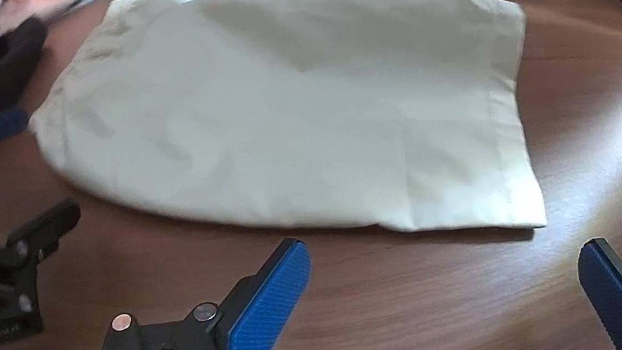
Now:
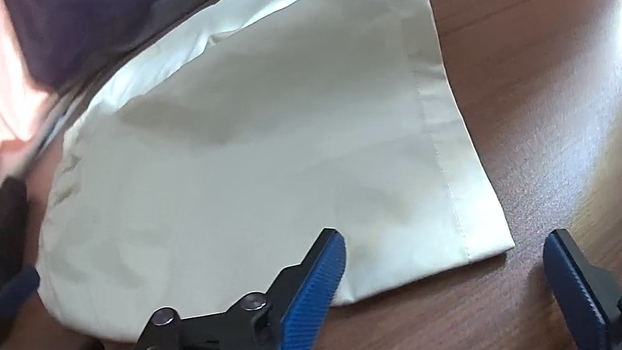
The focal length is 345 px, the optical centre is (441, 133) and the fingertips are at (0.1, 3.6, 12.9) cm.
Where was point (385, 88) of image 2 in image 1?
[463, 81]
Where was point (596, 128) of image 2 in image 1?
[613, 169]
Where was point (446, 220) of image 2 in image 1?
[500, 192]
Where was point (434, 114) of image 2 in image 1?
[499, 115]
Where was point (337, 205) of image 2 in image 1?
[403, 156]
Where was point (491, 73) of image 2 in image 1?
[546, 102]
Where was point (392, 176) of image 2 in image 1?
[459, 147]
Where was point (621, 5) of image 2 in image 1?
out of view
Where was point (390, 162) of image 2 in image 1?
[459, 137]
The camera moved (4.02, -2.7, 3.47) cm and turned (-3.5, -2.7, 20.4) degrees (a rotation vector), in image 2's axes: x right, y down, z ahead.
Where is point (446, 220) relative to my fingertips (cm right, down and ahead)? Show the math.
Match in image 1: (500, 192)
Lens distortion: small
With the camera's turn undone = (500, 192) rotated by (3.5, 2.7, -20.4) degrees = (529, 144)
Disparity in x = 529 - 446 = 83 px
Pixels from centre = 529 - 441 = 88 px
Depth = (focal length * move right - pixels from centre * move ahead) / disparity = (345 * 4.02 - 88 * 3.47) / 83 = (1386.9 - 305.36) / 83 = 1081.54 / 83 = 13.0 cm
Right of the camera = (x - centre x) * depth / focal length = (446 - 441) * 13.0 / 345 = 0.2 cm
Down from the camera = (y - centre y) * depth / focal length = (220 - 133) * 13.0 / 345 = 3.3 cm
From the fingertips = (right, down, depth) - fingertips = (0.2, 3.3, 13.0) - (0.1, 3.6, 12.9) = (0.1, -0.3, 0.1) cm
Would the fingertips close on that exact spot? yes
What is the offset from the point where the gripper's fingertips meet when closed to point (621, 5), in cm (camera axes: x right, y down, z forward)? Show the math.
Match in image 1: out of view, so can't triangulate
Depth: about 21.8 cm
Right of the camera: about 13.4 cm
Down from the camera: about -9.5 cm
From the fingertips = (right, down, depth) - fingertips = (13.4, -9.5, 21.8) - (0.1, 3.6, 12.9) = (13.3, -13.1, 8.9) cm
Would the fingertips close on that exact spot? no
